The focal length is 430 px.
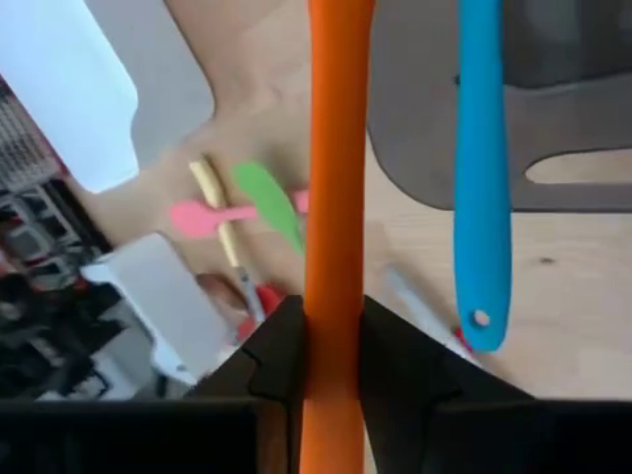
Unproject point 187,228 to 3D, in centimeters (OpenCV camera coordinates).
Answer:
(-13.1, -0.9, 42.2)

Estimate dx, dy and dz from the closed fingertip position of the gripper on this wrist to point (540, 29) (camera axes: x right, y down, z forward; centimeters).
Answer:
(8.9, -10.3, 6.9)

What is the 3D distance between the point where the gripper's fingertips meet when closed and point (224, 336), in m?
0.48

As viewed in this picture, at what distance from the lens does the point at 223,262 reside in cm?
47.6

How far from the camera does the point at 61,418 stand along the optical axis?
0.108ft

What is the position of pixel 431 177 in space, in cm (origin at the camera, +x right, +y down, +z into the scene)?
(6.6, -3.5, 25.1)

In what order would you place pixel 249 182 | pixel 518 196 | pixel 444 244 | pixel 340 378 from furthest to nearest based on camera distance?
pixel 249 182 > pixel 444 244 > pixel 518 196 > pixel 340 378

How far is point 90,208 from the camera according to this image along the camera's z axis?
26.46 inches

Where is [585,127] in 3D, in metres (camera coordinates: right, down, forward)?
(0.115, -0.047, 0.190)

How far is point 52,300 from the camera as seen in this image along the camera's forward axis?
0.53m

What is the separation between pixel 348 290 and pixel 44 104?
362 mm

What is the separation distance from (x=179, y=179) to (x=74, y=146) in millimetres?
107

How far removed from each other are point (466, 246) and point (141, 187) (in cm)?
44.7

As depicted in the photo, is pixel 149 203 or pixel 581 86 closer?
pixel 581 86

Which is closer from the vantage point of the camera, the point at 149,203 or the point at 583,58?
the point at 583,58

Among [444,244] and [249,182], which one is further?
[249,182]

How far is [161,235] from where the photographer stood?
20.72 inches

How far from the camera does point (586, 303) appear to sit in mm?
238

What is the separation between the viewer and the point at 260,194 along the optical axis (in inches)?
12.77

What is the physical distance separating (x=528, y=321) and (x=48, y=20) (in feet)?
1.41

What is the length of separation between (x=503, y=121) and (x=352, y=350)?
0.09 m

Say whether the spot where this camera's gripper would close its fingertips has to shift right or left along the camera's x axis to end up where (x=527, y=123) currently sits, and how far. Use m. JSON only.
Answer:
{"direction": "right", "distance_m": 0.095}

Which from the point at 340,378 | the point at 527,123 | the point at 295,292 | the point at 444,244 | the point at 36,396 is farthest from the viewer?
the point at 36,396

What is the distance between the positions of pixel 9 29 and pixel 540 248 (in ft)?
1.37

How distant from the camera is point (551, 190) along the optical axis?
0.21 m

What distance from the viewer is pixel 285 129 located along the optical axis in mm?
300

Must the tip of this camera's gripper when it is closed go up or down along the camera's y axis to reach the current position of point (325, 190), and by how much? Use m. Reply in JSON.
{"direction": "up", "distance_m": 0.029}
